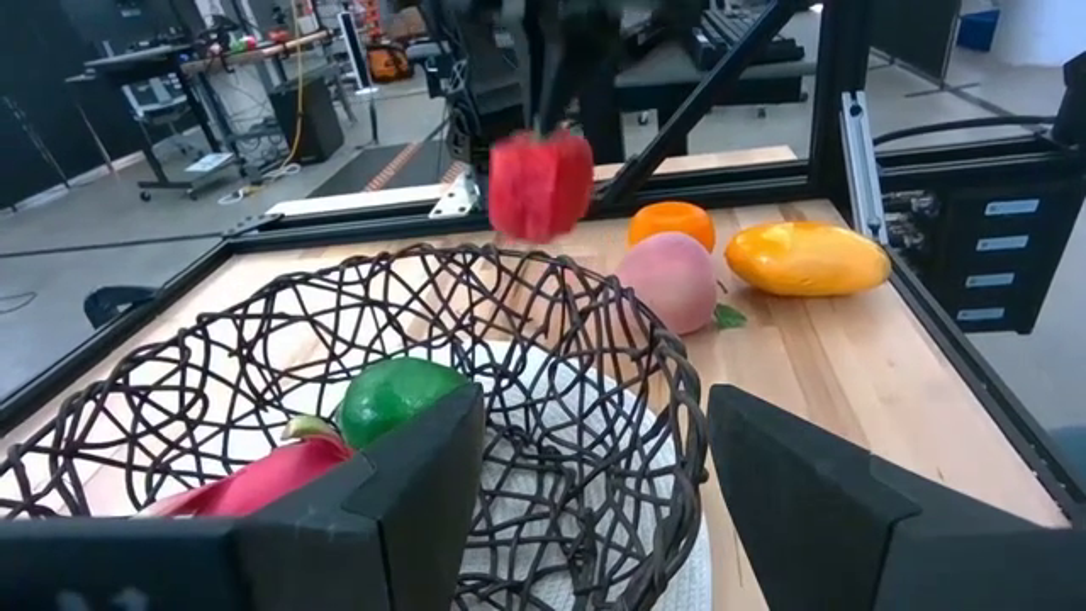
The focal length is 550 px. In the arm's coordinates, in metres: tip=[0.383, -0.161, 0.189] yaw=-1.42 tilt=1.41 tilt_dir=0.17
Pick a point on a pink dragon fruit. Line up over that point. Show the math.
Pink dragon fruit: at (257, 484)
Going straight down, the gripper lands: below the picture
Gap right in the picture ~ -0.139 m
Gap up in the picture ~ 0.074 m
Picture right, in the arm's axes = (cos(yaw), sin(yaw)) = (cos(-1.42), sin(-1.42)) = (0.150, -0.989)
Picture up, in the arm's axes = (-sin(yaw), cos(yaw)) = (0.989, 0.150)
Move = gap right * picture right + gap up * picture up = -0.139 * (0.150, -0.989) + 0.074 * (0.989, 0.150) = (0.052, 0.149) m
Goal = tip + move = (0.383, -0.161) + (0.052, 0.149) = (0.435, -0.012) m
Length of the move = sqrt(0.052**2 + 0.149**2) = 0.158 m
Lined up already (within 0.02 m)? 0.158 >= 0.02, so no
